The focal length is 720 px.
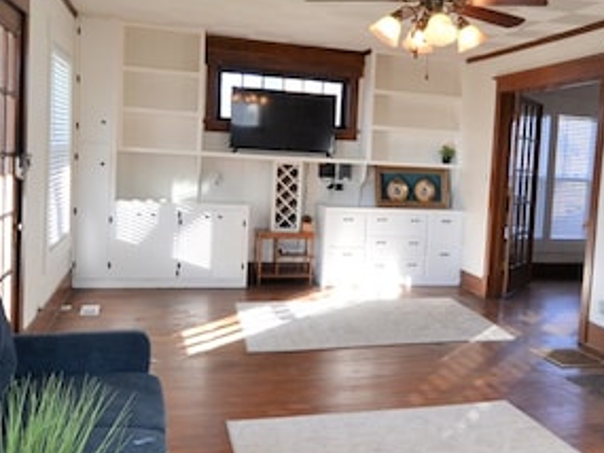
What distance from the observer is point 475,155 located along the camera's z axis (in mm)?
7518

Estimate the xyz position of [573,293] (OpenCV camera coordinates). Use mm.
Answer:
(2946, 730, 7440)

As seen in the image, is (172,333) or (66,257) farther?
(66,257)

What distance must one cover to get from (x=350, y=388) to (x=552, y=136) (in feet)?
16.7

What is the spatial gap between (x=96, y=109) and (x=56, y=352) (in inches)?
166

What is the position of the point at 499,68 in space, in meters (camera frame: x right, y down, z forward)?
(1.98, -1.58, 6.96)

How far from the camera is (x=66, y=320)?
19.5 feet

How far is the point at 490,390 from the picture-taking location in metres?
4.37

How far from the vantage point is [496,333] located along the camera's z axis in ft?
18.9

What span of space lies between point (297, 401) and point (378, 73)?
4470mm

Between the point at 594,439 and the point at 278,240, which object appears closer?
the point at 594,439

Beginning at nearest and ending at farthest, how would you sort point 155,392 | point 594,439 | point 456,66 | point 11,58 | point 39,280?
point 155,392, point 594,439, point 11,58, point 39,280, point 456,66

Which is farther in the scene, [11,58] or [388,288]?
[388,288]

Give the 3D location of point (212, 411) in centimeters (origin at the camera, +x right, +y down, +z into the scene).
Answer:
(-45, 100, 402)

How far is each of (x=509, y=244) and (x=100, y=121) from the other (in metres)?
4.11

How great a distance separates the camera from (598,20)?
5118mm

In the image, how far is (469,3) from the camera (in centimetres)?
346

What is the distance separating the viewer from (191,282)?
7.36 m

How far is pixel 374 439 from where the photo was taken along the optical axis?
363 centimetres

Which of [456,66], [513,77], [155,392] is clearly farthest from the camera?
[456,66]

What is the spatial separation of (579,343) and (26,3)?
443cm

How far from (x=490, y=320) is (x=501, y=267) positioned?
108 cm

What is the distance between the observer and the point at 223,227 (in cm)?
731
